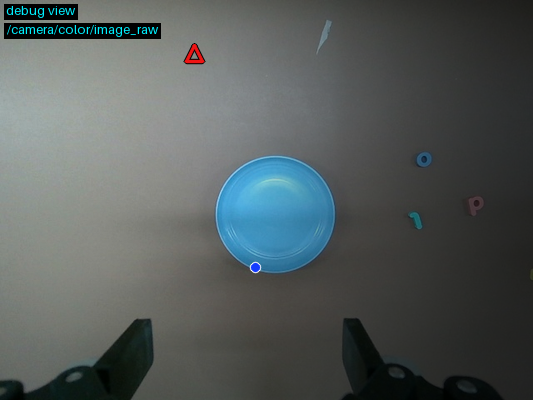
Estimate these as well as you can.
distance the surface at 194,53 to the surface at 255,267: 14.3in
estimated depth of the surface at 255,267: 21.6in
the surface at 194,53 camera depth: 20.4in
